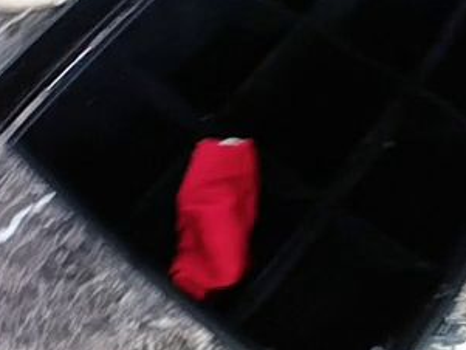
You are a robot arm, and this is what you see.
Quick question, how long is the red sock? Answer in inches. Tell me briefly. around 3 inches
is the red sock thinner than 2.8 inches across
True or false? true
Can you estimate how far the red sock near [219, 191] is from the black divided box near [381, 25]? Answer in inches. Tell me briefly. approx 6 inches
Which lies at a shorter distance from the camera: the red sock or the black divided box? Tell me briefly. The red sock is the nearer one.
